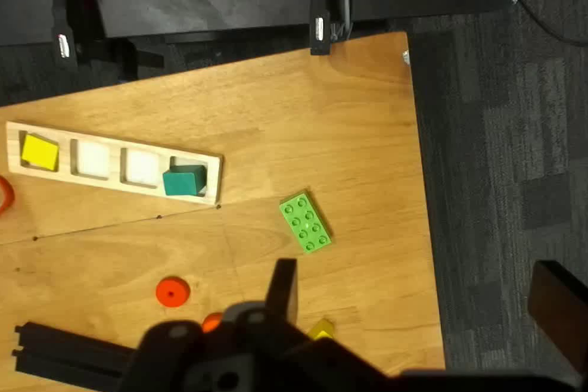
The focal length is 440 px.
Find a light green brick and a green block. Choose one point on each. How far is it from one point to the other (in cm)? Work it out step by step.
Light green brick: at (305, 221), depth: about 47.5 cm
Green block: at (184, 180), depth: about 43.9 cm
Difference in the image plane: about 12.7 cm
Depth difference = 47.5 - 43.9 = 3.6 cm
Distance = sqrt(difference in the image plane^2 + depth difference^2) = sqrt(12.7^2 + 3.6^2) = 13.2 cm
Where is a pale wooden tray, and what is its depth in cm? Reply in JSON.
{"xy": [115, 161], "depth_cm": 46.3}
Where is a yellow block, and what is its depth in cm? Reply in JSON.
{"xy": [40, 152], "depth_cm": 45.2}
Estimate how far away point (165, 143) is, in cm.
46.5
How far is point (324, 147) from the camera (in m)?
0.47
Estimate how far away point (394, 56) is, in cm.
43.6
